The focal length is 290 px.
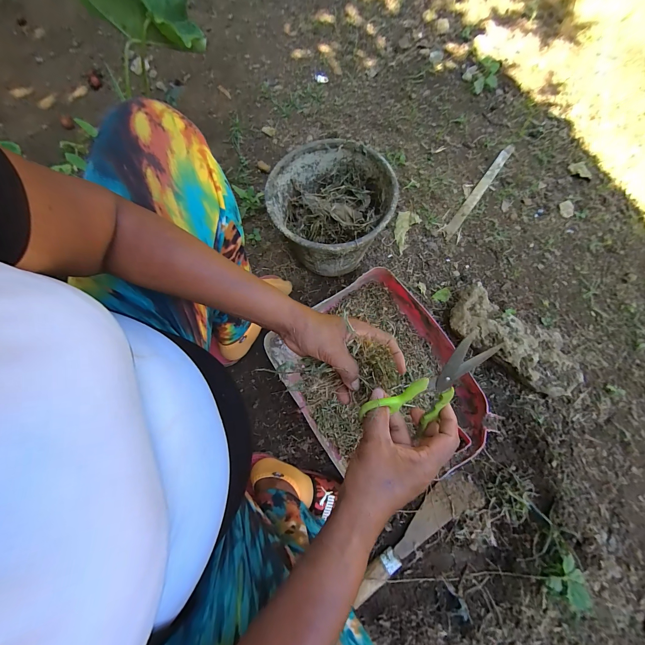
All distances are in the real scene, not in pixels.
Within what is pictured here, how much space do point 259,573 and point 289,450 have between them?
332 millimetres

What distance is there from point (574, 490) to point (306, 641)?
0.671m

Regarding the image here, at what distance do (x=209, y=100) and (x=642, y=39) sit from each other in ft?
5.565

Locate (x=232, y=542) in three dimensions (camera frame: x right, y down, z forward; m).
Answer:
(-0.105, 0.258, 0.334)

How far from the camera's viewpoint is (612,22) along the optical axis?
1.178 m

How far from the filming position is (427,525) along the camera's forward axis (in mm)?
577

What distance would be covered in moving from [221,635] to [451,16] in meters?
1.977

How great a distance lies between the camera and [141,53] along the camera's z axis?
1.027 m

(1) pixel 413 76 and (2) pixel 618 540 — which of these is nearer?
(2) pixel 618 540

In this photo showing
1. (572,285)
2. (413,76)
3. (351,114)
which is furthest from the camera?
(413,76)

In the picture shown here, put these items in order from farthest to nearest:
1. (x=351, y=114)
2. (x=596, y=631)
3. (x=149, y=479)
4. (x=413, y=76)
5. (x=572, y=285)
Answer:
(x=413, y=76), (x=351, y=114), (x=572, y=285), (x=596, y=631), (x=149, y=479)

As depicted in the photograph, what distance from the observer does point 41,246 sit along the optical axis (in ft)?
0.699

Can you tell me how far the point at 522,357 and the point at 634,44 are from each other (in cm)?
150.4

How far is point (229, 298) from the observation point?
0.324 meters

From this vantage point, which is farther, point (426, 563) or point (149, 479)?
point (426, 563)

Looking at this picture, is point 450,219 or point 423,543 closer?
point 423,543

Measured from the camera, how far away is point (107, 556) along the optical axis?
161 mm

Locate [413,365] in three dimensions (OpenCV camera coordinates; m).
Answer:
(0.208, 0.098, 0.650)

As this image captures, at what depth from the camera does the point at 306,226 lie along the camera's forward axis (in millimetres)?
667

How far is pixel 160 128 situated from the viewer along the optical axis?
32.1 cm

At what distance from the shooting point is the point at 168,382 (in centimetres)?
27.3

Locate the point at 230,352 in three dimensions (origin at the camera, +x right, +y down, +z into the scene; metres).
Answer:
(-0.210, 0.068, 0.649)

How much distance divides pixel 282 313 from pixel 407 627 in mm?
660
